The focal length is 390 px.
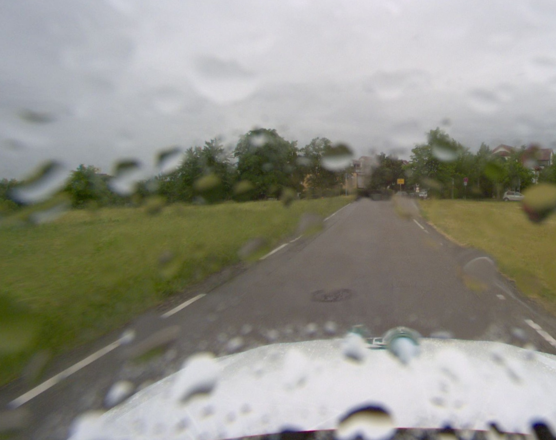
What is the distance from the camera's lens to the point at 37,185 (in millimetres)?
64800

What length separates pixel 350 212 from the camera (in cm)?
2519

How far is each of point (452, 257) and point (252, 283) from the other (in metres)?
4.46

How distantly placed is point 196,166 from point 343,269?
4771 cm

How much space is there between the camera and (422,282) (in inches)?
242

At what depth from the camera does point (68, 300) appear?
507 centimetres

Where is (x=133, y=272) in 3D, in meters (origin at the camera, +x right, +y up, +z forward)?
(-2.07, -0.76, 6.78)

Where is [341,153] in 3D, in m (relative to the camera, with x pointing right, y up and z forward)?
(9.72, 9.86, 58.79)

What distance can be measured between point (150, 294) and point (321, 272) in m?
2.85

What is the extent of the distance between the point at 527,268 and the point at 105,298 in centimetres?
661

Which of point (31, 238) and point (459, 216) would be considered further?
point (459, 216)

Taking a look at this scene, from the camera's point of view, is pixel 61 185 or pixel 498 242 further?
pixel 61 185

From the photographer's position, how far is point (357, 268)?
25.6ft

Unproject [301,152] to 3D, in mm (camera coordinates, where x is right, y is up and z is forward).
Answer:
(3856, 10190, 61091)

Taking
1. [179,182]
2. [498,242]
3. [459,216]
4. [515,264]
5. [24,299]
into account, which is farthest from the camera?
[179,182]

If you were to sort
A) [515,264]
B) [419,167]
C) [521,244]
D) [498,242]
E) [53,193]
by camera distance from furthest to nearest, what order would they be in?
[53,193]
[419,167]
[498,242]
[521,244]
[515,264]

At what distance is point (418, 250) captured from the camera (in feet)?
31.6

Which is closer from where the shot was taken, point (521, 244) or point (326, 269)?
point (326, 269)

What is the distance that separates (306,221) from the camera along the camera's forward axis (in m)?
19.2

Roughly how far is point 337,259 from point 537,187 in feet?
218

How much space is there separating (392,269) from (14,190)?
66892mm

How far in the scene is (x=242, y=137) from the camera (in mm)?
58229

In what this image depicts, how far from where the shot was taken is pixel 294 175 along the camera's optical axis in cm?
6453
